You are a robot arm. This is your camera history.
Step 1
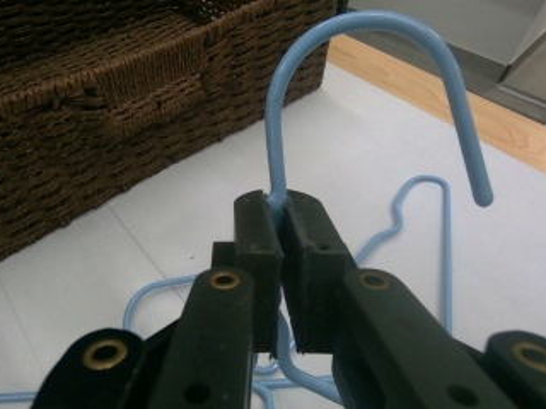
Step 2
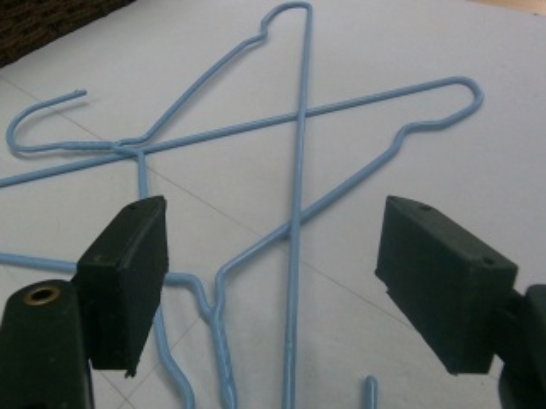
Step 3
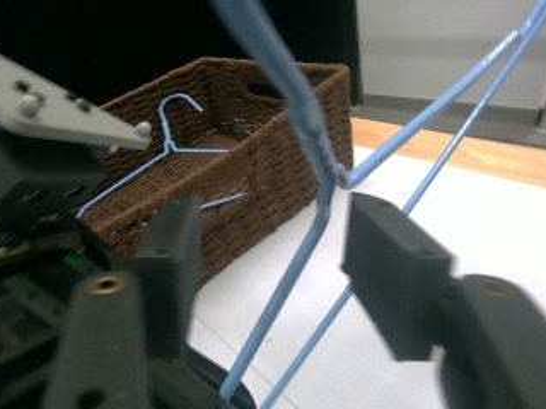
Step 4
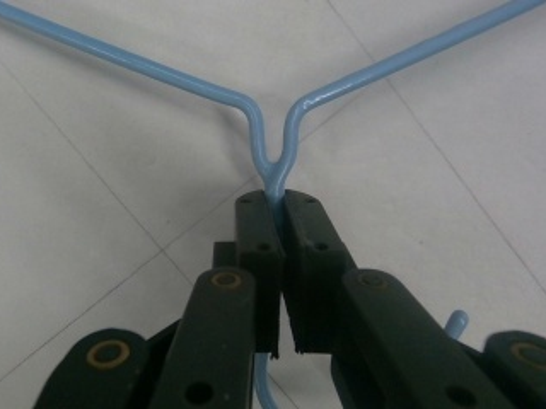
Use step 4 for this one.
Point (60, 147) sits 0.12 m from the camera.
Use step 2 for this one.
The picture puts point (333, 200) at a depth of 0.20 m.
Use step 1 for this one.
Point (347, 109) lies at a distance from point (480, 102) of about 0.16 m.
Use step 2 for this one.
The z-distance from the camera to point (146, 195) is 0.20 m.
